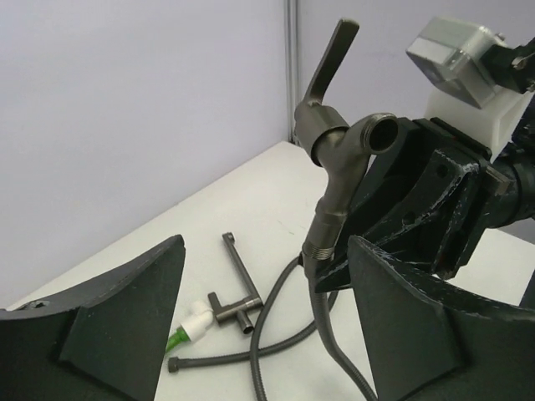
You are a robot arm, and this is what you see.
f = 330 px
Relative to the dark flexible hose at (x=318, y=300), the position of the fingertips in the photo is higher.
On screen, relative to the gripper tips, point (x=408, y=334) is lower.
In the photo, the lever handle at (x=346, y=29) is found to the right of the gripper.
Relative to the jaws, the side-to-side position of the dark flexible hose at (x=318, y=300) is 0.040 m right.
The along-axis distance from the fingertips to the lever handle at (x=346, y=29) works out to 0.105 m.
